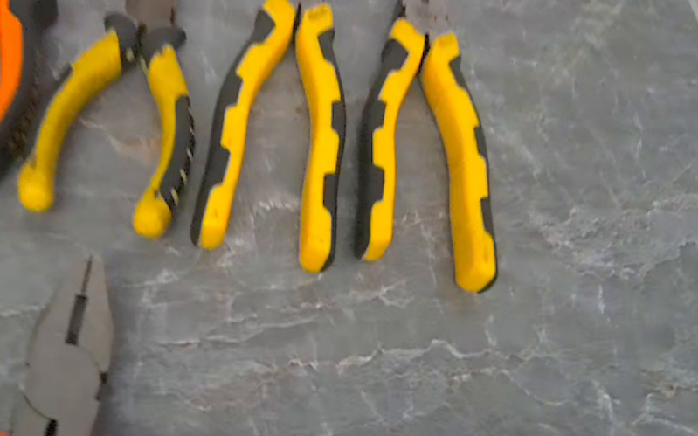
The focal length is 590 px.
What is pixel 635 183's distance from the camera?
12.19 inches

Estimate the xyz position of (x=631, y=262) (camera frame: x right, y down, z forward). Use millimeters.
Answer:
(118, 20, 277)

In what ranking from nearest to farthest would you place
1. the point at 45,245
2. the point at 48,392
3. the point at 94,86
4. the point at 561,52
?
the point at 48,392, the point at 45,245, the point at 94,86, the point at 561,52

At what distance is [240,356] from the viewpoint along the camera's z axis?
192 millimetres

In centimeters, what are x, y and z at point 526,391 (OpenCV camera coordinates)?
(6.2, 5.9, 22.1)

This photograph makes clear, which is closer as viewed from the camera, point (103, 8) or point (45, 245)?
point (45, 245)

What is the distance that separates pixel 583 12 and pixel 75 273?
32.9 centimetres

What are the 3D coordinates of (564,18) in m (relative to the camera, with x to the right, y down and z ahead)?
(0.120, -0.105, 0.376)

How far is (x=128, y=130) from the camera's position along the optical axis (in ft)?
0.755

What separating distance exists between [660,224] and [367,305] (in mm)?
158

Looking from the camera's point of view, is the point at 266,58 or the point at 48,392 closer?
the point at 48,392

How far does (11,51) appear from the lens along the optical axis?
209 millimetres

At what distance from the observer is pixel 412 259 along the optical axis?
23.8 centimetres

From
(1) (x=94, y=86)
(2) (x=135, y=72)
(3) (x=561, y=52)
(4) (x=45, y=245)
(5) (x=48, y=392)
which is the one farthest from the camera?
(3) (x=561, y=52)

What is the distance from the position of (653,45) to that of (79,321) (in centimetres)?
35.9

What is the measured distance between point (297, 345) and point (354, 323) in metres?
0.024

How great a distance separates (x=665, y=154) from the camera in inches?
13.04

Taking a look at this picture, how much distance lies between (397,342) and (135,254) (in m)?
0.098

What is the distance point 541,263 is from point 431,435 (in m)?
0.092

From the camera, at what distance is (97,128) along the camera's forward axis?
225mm

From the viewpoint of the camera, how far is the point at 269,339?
199 mm

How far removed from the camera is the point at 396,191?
0.838 feet

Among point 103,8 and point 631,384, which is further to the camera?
point 103,8
